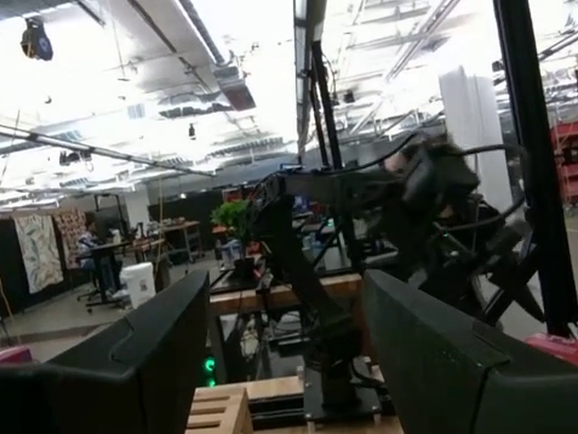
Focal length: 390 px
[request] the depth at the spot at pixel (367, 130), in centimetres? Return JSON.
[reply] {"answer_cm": 554.1}
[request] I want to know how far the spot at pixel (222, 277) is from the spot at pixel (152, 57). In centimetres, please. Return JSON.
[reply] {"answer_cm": 313.6}
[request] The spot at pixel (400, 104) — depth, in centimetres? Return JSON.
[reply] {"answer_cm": 543.8}
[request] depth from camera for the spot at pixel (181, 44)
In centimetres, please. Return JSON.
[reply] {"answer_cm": 408.8}
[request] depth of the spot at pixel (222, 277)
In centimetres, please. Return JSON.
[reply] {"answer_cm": 214.2}
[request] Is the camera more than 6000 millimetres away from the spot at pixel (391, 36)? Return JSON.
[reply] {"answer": false}
